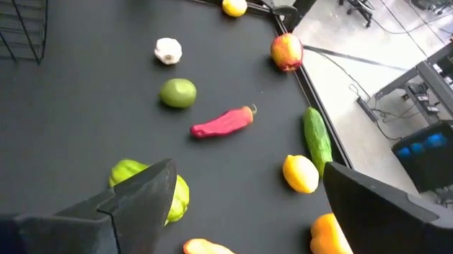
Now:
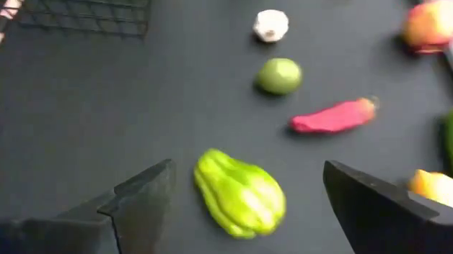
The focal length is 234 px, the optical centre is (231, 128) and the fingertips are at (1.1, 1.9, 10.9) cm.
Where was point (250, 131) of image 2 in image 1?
[157, 141]
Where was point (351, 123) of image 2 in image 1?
[237, 126]
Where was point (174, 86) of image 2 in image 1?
[81, 106]
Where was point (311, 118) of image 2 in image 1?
[207, 125]
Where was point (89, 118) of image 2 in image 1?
out of view
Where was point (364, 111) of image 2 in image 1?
[246, 116]
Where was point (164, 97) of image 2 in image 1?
[71, 117]
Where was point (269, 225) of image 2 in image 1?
[178, 213]
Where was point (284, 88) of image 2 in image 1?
[184, 103]
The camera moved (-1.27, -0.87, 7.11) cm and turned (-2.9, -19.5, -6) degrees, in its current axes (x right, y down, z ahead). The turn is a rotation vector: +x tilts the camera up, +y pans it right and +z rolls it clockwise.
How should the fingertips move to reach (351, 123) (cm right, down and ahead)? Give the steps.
Match in image 1: (237, 126)
Lens distortion: small
Without the rotation = (237, 126) rotated by (2.9, 19.5, 6) degrees = (321, 119)
Disparity in x = 321 - 351 = -30 px
Pixels from centre = 321 - 231 = 90 px
Depth = (focal length · move right - pixels from centre · move ahead) / disparity = (234 · (-1.27) - 90 · 7.11) / (-30) = (-297.18 - 639.9) / (-30) = -937.08 / (-30) = 31.2 cm
Right of the camera ≈ 16.2 cm
Down from the camera ≈ -0.7 cm
Offset = (right, down, depth) - fingertips = (16.2, -0.7, 31.2) - (1.1, 1.9, 10.9) = (15.1, -2.6, 20.3) cm
Would closing now pinch that exact spot? no
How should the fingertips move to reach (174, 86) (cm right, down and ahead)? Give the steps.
Match in image 1: (81, 106)
Lens distortion: small
Without the rotation = (81, 106) rotated by (2.9, 19.5, 6) degrees = (179, 88)
Disparity in x = 179 - 174 = 5 px, too small to triangulate
Depth ≈ 31.8 cm
Right of the camera = (x - centre x) · depth / focal length = (174 - 231) · 31.8 / 234 = -7.7 cm
Down from the camera = (y - centre y) · depth / focal length = (86 - 128) · 31.8 / 234 = -5.7 cm
Offset = (right, down, depth) - fingertips = (-7.7, -5.7, 31.8) - (1.1, 1.9, 10.9) = (-8.8, -7.6, 20.9) cm
Would closing now pinch that exact spot? no
